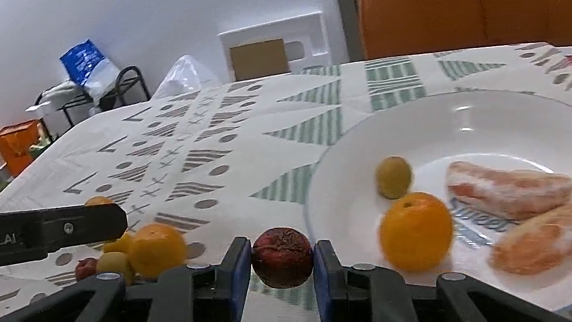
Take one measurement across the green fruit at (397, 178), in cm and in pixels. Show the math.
Real size ≈ 2.4 cm
Edge pixels: (375, 178), (412, 178)
Apparent size = 412 − 375 = 37 px
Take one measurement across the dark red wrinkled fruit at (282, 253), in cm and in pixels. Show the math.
Real size ≈ 1.9 cm
Edge pixels: (282, 227), (282, 288)
Apparent size = 288 − 227 = 61 px
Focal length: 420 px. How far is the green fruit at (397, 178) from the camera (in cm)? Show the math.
Depth = focal length × real size / apparent size = 420 × 2.4 / 37 = 27.2 cm
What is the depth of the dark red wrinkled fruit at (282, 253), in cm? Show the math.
Depth = focal length × real size / apparent size = 420 × 1.9 / 61 = 13.1 cm
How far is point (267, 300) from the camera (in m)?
0.225
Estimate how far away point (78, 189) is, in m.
0.397
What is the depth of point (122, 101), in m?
1.788
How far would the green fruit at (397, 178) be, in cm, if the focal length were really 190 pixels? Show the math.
Depth = focal length × real size / apparent size = 190 × 2.4 / 37 = 12.3 cm
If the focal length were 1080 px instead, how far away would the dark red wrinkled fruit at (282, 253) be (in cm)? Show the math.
Depth = focal length × real size / apparent size = 1080 × 1.9 / 61 = 33.6 cm
